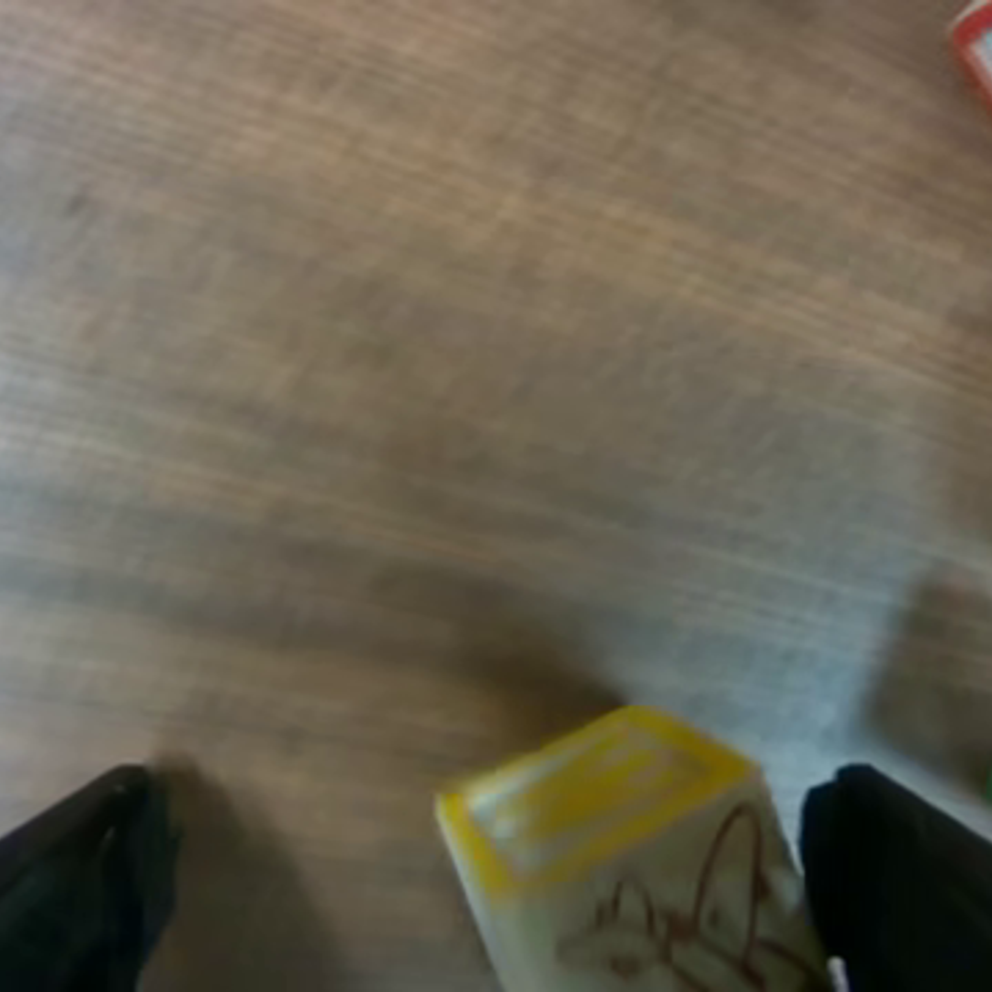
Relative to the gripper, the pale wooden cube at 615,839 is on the right.
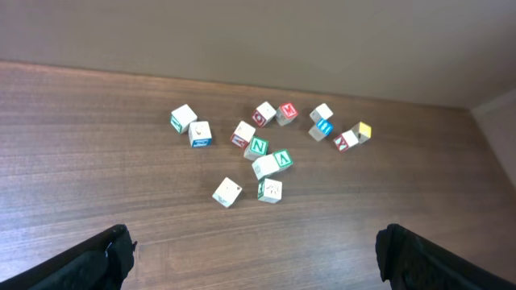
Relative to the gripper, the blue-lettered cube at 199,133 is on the left.
